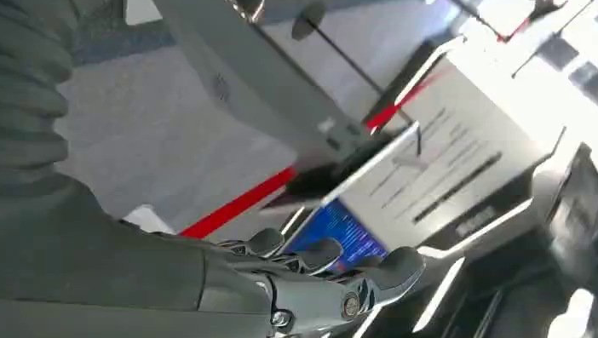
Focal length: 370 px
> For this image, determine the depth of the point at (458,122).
459.6 cm.
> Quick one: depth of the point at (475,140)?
454.1 cm.
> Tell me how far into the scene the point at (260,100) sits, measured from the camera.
110.3 cm.
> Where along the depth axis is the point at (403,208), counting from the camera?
531.7 cm.
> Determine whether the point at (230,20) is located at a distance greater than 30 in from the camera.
Yes.
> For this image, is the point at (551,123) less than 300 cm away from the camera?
No.
